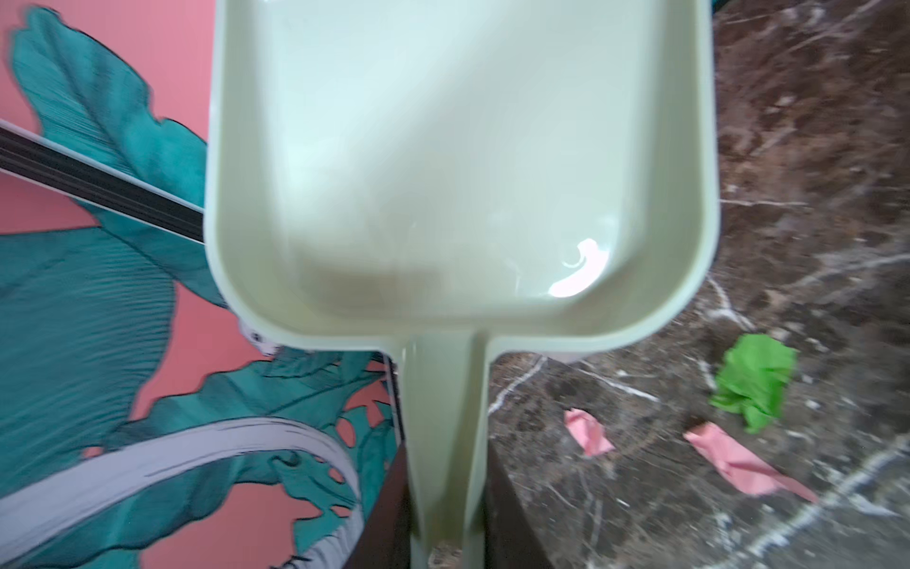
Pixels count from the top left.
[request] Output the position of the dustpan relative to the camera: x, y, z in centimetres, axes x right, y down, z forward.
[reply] [0.5, -2.9, 9.7]
